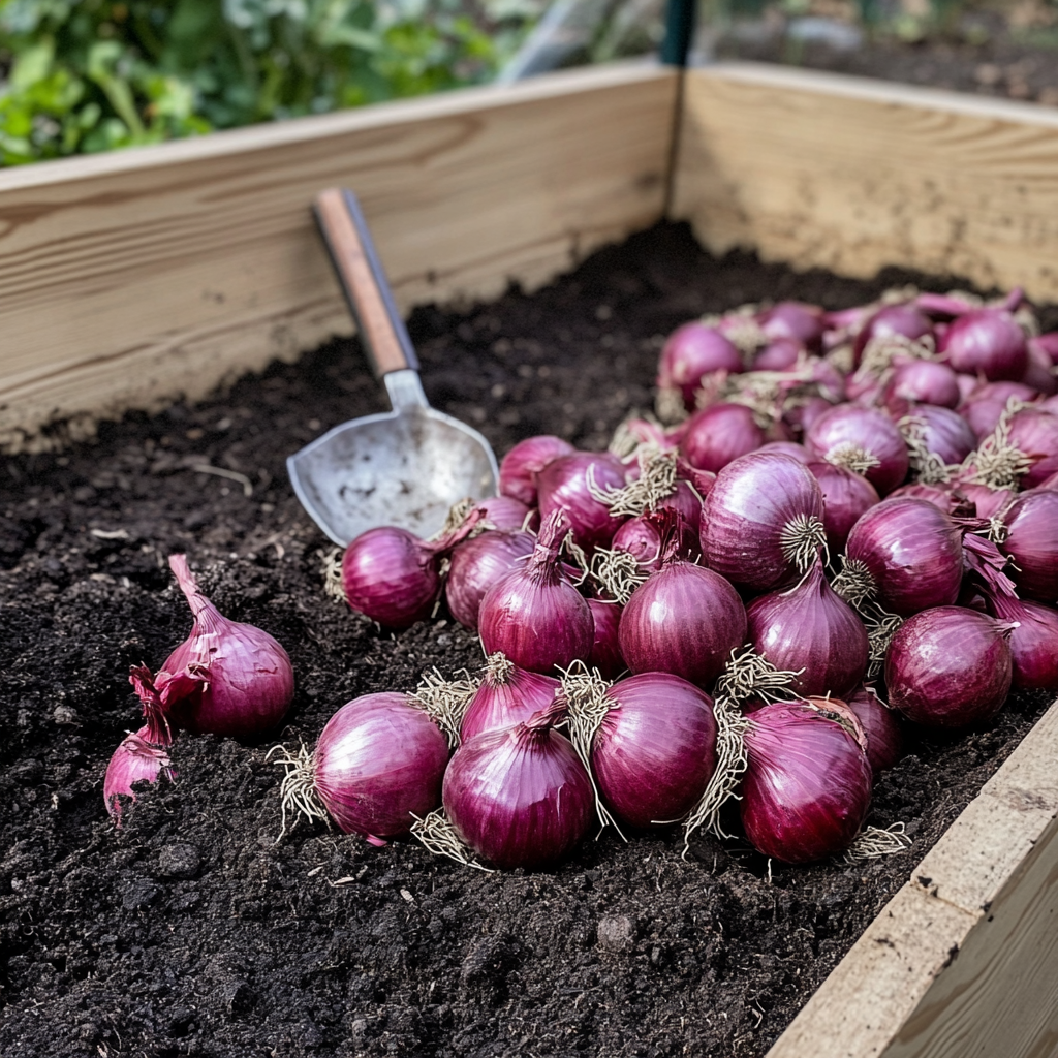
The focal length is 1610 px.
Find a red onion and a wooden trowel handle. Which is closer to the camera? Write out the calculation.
Red onion: at (216, 675), depth: about 72.4 cm
Wooden trowel handle: at (363, 280), depth: about 98.7 cm
Depths: 72.4 < 98.7
Closer to the camera: red onion
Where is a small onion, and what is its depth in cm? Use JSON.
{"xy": [802, 784], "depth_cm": 66.0}
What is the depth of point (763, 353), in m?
1.06
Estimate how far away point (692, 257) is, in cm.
133.1
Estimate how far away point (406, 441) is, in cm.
95.9
